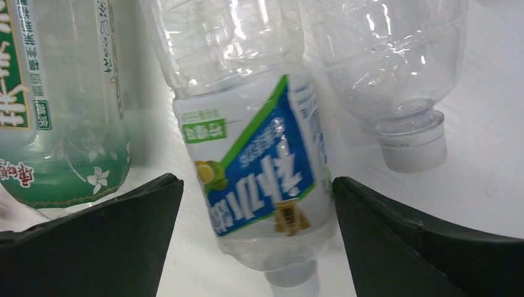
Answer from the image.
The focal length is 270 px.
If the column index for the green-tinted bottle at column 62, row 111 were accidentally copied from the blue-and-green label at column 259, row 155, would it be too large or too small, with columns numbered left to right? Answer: too large
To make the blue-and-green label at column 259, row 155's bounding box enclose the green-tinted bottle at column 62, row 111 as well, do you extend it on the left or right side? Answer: left
